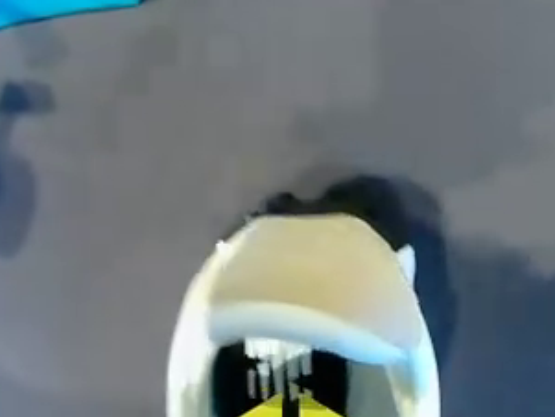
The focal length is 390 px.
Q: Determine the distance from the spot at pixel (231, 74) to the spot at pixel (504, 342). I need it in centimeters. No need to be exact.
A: Approximately 20 cm.
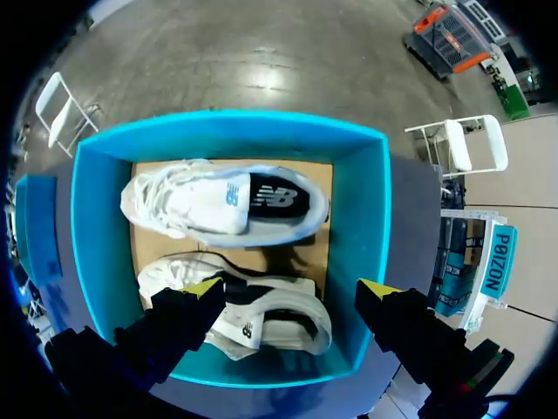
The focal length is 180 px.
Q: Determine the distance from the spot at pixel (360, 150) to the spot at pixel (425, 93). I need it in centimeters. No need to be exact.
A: Approximately 218 cm.
